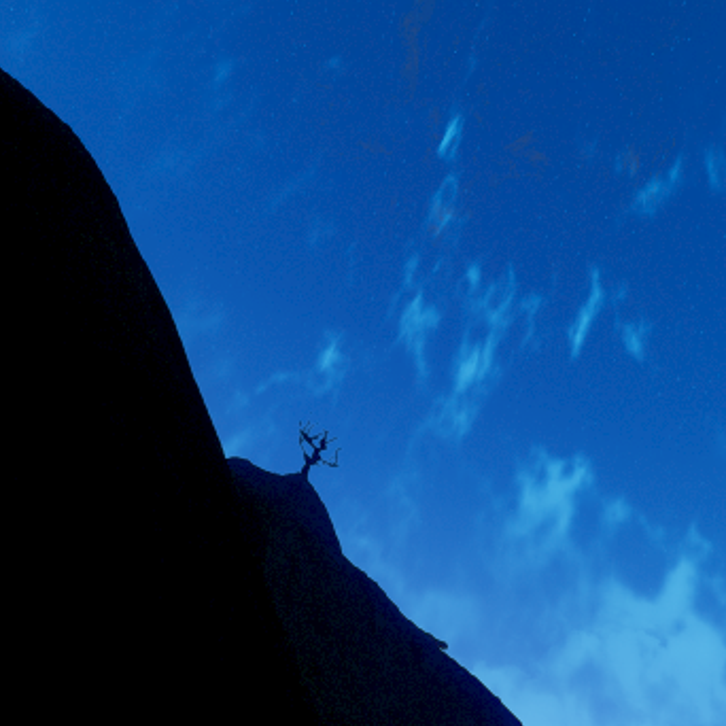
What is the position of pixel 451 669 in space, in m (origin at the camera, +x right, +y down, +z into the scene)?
(2.70, 9.46, 19.97)

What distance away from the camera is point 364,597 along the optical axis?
695 inches

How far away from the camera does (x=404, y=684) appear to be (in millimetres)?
17723

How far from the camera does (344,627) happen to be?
15.6 m

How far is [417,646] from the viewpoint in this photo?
19.6 m

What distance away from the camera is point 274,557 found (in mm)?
12172

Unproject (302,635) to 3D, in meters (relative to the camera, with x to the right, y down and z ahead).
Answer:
(-1.27, 5.63, 13.30)

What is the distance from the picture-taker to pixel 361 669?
50.5 ft

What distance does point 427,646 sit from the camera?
20354 millimetres

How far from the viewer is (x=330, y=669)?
13.9 meters

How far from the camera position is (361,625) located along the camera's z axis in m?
16.5

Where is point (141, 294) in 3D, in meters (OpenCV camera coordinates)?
(-1.05, -0.31, 3.23)
